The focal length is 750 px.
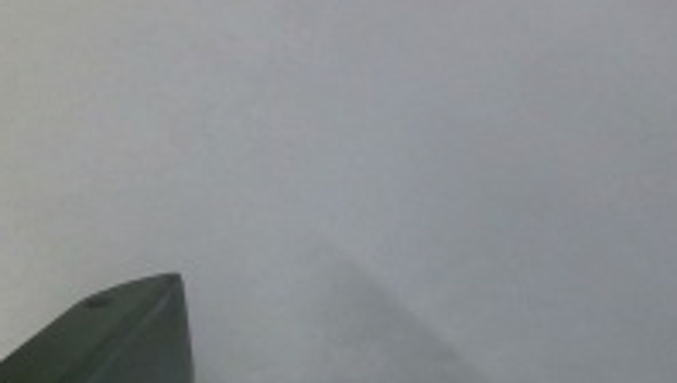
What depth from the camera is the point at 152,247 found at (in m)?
0.142

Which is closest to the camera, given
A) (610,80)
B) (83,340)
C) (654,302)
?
(83,340)

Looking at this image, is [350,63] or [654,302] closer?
[654,302]

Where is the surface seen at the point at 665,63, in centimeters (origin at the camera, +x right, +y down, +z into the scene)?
(5.9, -2.4, 13.0)

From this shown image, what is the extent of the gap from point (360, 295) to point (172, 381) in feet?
0.127

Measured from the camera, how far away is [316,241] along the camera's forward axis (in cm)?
13.2

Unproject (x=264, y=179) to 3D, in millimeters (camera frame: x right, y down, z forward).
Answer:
(-13, -2, 142)

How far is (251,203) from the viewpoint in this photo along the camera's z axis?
14.1 cm

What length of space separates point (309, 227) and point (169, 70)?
2.03 inches

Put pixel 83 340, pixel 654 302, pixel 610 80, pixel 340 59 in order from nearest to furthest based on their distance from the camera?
pixel 83 340 < pixel 654 302 < pixel 610 80 < pixel 340 59

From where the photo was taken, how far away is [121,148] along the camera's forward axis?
0.512 ft

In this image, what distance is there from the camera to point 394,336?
11.9 cm

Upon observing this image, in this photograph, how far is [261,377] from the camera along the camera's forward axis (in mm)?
122

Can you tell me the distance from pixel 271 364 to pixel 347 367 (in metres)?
0.013

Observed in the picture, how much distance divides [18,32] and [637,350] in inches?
5.87

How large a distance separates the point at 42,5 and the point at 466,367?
0.427 feet

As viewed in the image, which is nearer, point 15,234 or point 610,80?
point 610,80

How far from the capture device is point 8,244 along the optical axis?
0.499ft

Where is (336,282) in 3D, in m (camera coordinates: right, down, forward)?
(0.000, 0.015, 0.127)

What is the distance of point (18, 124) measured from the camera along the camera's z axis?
0.548 ft

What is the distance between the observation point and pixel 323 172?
0.457 feet

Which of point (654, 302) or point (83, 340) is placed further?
point (654, 302)

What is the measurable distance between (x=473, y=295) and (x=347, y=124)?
0.043m
